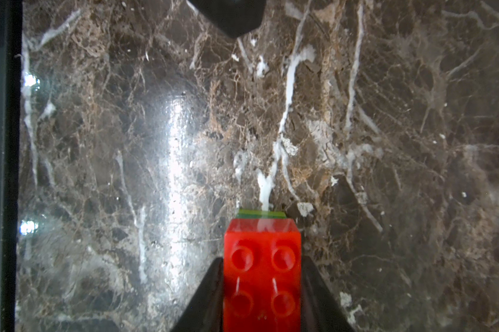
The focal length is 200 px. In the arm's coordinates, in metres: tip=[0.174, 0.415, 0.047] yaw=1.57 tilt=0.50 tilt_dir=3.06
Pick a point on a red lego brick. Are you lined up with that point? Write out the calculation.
Red lego brick: at (262, 242)
Going straight down, the gripper lands at: (264, 267)
Offset right in the image ~ -0.001 m
Offset up in the image ~ 0.017 m
Image right, in the arm's axes = (cos(yaw), sin(yaw)) = (cos(1.57), sin(1.57)) = (0.001, 1.000)
Image up, in the arm's axes = (-sin(yaw), cos(yaw)) = (-1.000, 0.001)
Move = offset right * image right + offset up * image up = -0.001 * (0.001, 1.000) + 0.017 * (-1.000, 0.001) = (-0.017, -0.001) m
Target = tip + move = (0.174, 0.415) + (-0.017, -0.001) = (0.157, 0.414) m
Distance to move = sqrt((-0.017)**2 + (-0.001)**2) = 0.017 m
Lined up (within 0.02 m)? 0.017 < 0.02, so yes
